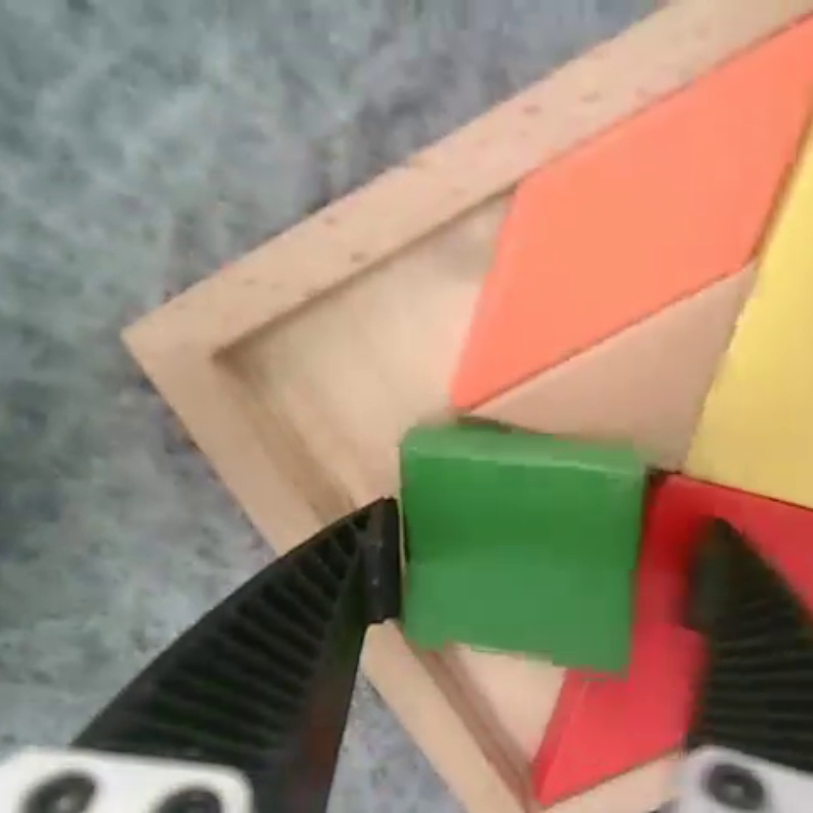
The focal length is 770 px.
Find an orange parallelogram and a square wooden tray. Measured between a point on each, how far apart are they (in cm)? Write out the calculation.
Orange parallelogram: pixel (647, 222), depth ≈ 11.0 cm
Square wooden tray: pixel (243, 324), depth ≈ 11.6 cm
Gap across the image ≈ 6.1 cm
Depth gap = 11.6 - 11.0 = 0.6 cm
Total distance = √(gap across the image² + depth gap²) = √(6.1² + 0.6²) = 6.1 cm
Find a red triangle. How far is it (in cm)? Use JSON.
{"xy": [800, 549], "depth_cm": 12.7}
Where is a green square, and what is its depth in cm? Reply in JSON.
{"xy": [520, 542], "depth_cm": 11.8}
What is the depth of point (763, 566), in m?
0.107
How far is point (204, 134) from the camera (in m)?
0.114
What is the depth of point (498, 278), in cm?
11.5
